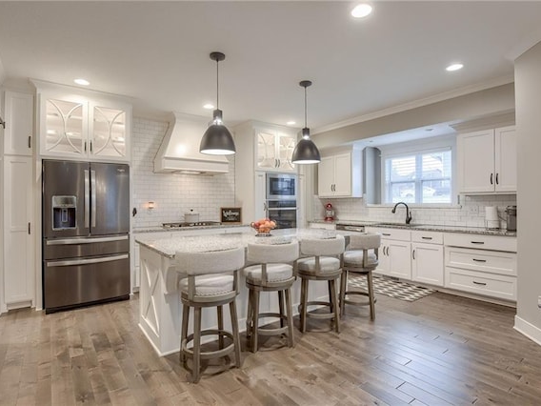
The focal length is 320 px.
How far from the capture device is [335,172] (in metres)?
6.23

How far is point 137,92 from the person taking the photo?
4.12 metres

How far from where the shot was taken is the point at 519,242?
307 cm

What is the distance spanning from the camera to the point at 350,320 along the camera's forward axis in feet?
11.2

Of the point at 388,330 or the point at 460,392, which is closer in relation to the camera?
the point at 460,392

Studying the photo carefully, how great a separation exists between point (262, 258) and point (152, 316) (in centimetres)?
123

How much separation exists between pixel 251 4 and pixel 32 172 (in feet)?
11.1

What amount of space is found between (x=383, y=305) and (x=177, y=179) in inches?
150

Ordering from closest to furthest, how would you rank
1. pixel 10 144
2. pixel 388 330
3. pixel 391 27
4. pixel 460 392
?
pixel 460 392
pixel 391 27
pixel 388 330
pixel 10 144

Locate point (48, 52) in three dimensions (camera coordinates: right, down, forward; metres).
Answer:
(-2.12, -1.43, 3.02)

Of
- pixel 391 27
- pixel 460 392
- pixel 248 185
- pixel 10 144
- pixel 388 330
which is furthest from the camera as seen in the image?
pixel 248 185

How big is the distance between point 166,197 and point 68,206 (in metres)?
1.68

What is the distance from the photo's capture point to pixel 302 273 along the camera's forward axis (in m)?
3.13

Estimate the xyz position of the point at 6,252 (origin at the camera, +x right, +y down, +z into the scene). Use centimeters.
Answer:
(-314, 58, 376)

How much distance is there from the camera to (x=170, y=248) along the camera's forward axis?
2.65 m

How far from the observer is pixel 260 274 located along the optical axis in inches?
109

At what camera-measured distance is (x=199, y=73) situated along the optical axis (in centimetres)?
352

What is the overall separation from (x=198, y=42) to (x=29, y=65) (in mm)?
1916

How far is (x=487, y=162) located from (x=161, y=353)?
14.5ft

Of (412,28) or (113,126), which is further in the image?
(113,126)

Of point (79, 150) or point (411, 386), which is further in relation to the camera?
point (79, 150)

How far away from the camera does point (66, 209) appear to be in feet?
12.6

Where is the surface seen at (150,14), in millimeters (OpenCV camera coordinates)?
(-924, -1442, 2426)
